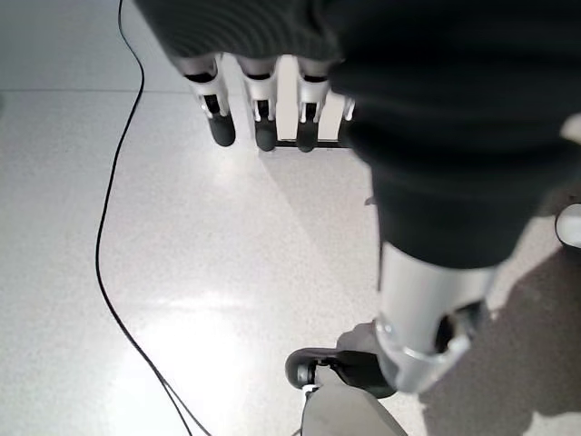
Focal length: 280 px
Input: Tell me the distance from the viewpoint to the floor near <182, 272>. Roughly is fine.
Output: Approximately 524 millimetres
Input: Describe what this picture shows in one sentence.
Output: A robotic hand with black and light-coloured fingers is seen close up over a pale, speckled floor, with a thin black cable running down the left side.
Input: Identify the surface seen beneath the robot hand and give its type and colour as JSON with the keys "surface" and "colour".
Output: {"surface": "floor", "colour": "light grey"}
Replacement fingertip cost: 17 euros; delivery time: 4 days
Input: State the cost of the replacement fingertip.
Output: The replacement fingertip costs 17 euros.
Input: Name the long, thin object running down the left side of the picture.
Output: A black cable
